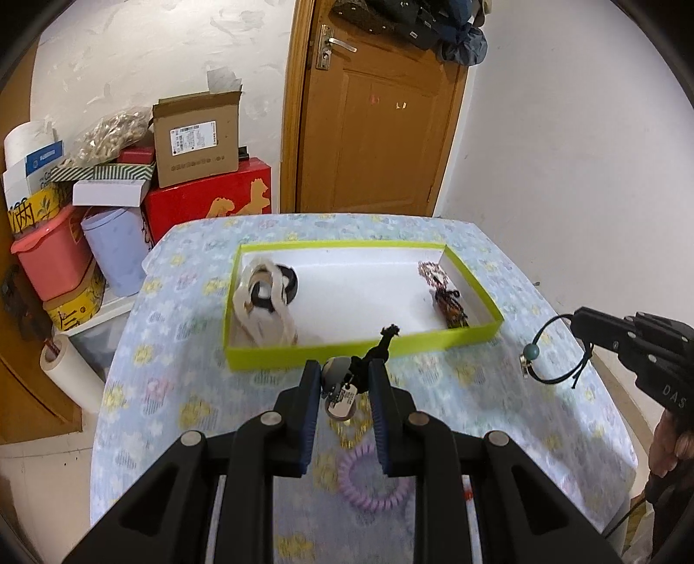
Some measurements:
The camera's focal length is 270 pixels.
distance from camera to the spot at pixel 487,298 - 28.1 cm.
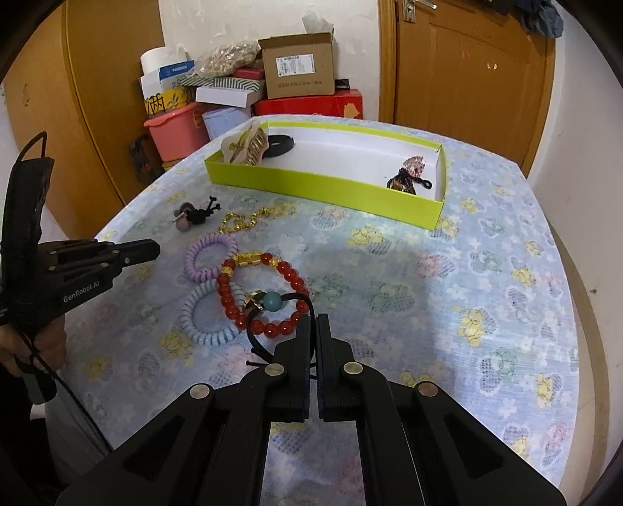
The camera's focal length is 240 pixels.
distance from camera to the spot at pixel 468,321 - 14.1 cm.
